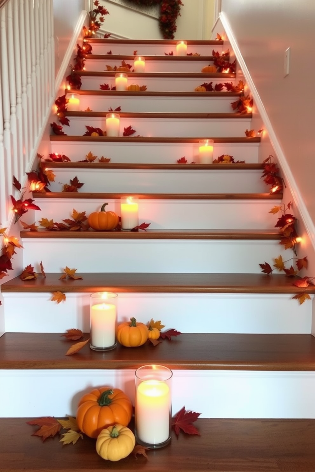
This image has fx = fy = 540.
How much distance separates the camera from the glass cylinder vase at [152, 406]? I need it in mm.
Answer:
About 1523 mm.
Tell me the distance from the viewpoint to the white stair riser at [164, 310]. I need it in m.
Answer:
About 1.898 m.
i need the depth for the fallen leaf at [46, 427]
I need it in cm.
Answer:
About 160.7 cm.
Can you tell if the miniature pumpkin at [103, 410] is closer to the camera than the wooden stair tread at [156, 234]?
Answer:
Yes.
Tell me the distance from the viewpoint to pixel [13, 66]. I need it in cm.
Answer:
About 206.7 cm.
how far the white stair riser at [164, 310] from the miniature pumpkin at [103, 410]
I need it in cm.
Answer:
About 45.5 cm.
